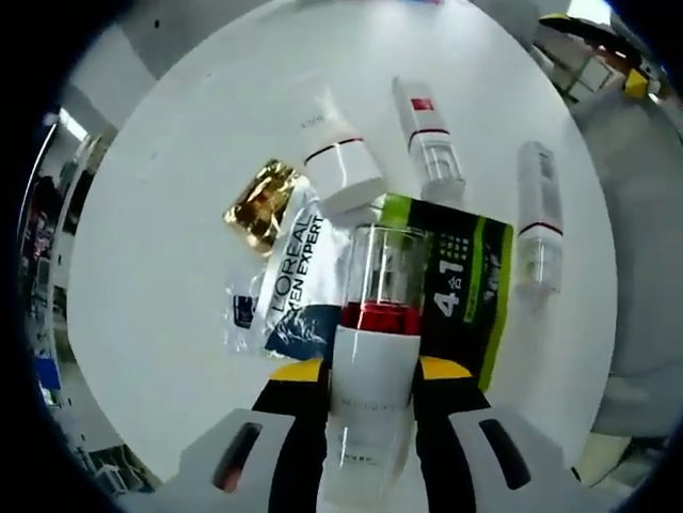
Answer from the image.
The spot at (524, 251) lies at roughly 13 cm from the camera.
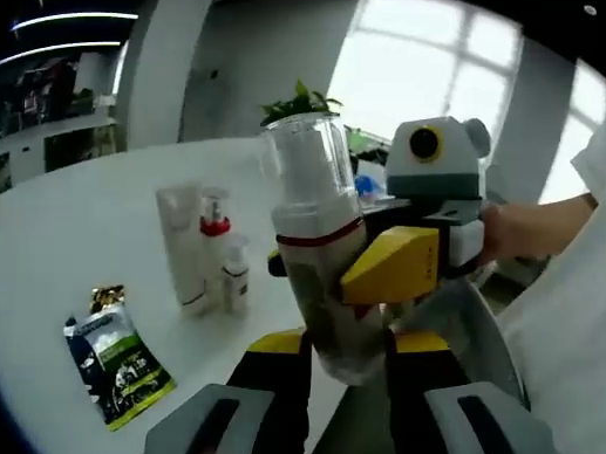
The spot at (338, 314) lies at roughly 9 cm from the camera.
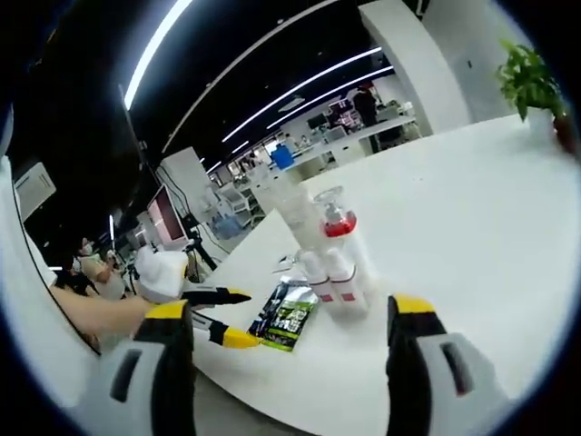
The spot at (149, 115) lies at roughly 226 cm from the camera.
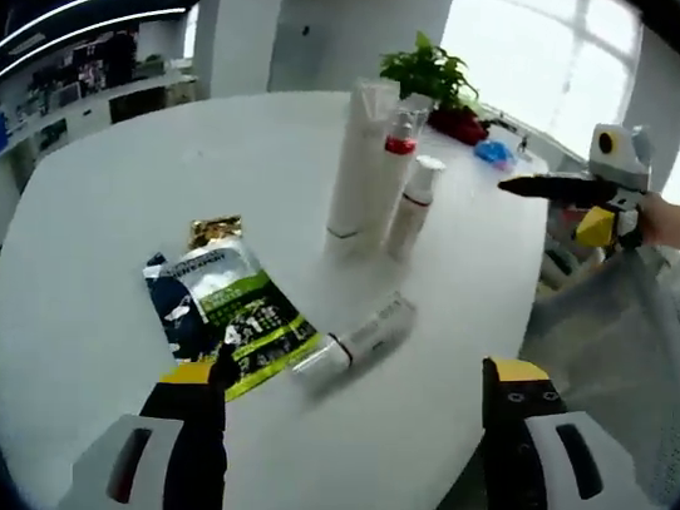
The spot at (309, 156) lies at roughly 49 cm from the camera.
